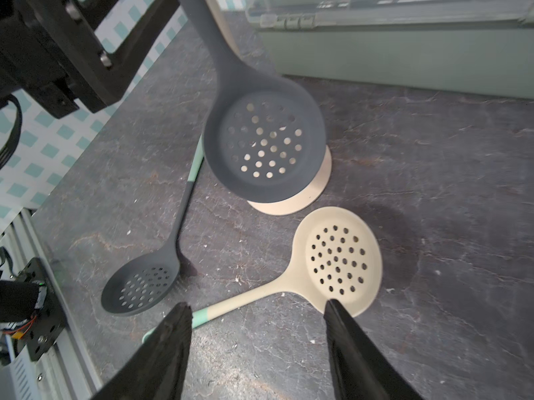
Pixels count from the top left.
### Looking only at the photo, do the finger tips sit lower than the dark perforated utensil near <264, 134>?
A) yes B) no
A

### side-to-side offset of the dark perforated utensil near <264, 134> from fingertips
0.6 centimetres to the right

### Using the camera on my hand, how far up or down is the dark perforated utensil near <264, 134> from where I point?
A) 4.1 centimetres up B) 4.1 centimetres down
A

